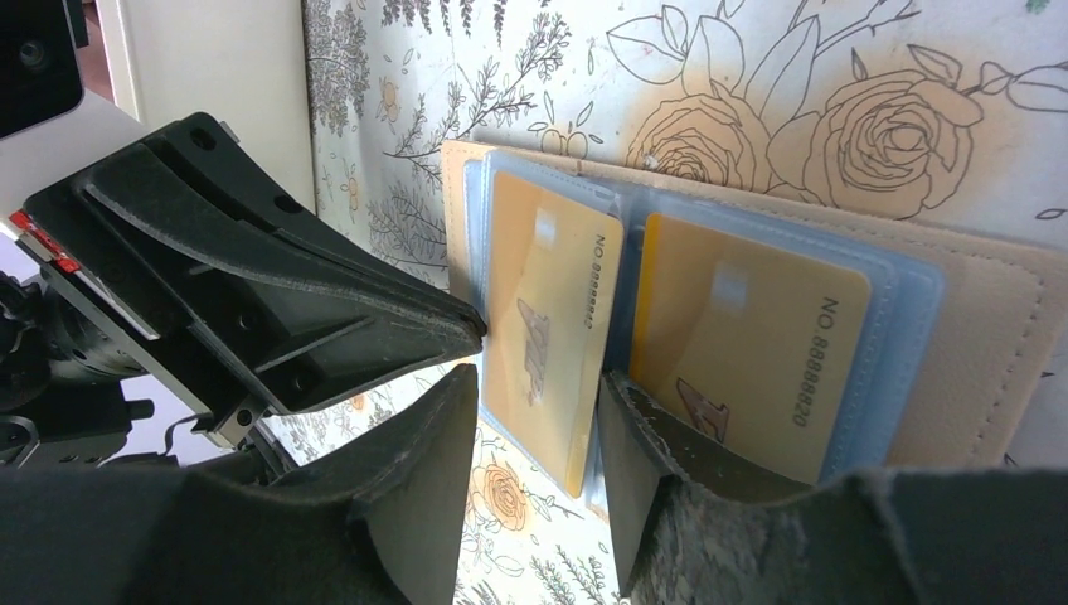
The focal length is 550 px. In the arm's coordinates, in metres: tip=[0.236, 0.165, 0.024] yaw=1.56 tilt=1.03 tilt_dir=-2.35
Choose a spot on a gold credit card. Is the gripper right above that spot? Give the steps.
Gold credit card: pixel (751, 309)
Where the gripper would land: (553, 370)
Error right in the image ~ 0.056 m
Error up in the image ~ 0.028 m
Image right, in the arm's axes = (cos(yaw), sin(yaw)) = (cos(1.56), sin(1.56)) = (0.011, 1.000)
Image up, in the arm's axes = (-sin(yaw), cos(yaw)) = (-1.000, 0.011)
Move = error right * image right + error up * image up = 0.056 * (0.011, 1.000) + 0.028 * (-1.000, 0.011) = (-0.027, 0.056) m
New position = tip + move = (0.236, 0.165) + (-0.027, 0.056) = (0.209, 0.221) m
Distance to move = sqrt((-0.027)**2 + 0.056**2) = 0.062 m
Lined up (within 0.02 m)? 0.062 >= 0.02, so no
